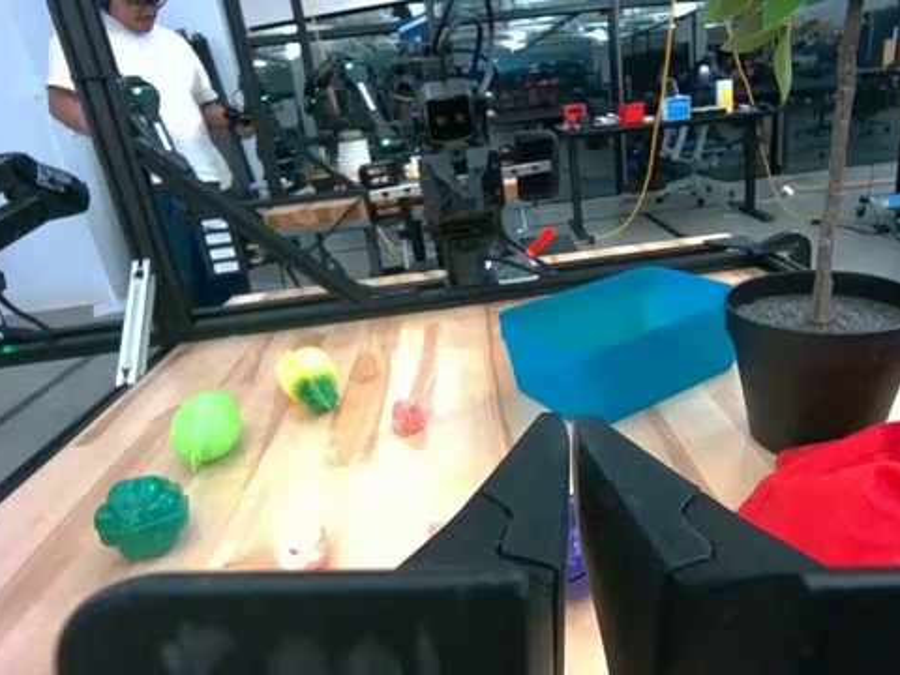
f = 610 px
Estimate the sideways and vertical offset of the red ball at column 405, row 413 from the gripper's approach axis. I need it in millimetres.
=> Left: 103 millimetres; down: 167 millimetres
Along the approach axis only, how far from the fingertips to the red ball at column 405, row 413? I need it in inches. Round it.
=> 13 inches
